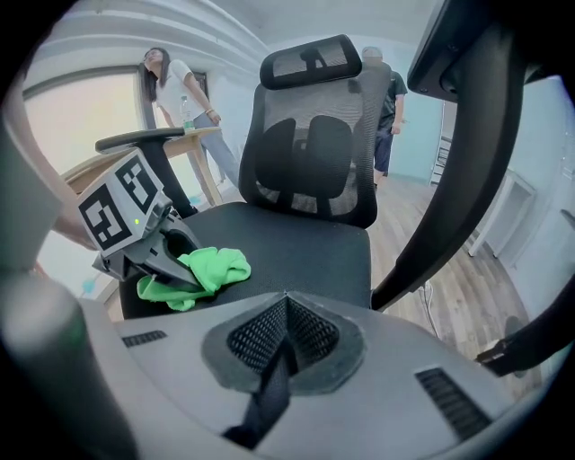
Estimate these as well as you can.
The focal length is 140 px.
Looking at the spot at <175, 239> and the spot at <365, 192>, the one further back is the spot at <365, 192>.
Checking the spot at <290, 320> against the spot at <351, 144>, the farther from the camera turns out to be the spot at <351, 144>.
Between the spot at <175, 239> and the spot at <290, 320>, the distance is 19.4 centimetres.
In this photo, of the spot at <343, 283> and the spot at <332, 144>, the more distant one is the spot at <332, 144>.
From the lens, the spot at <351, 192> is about 32.9 centimetres away.
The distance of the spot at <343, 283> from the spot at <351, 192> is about 25.0 centimetres.
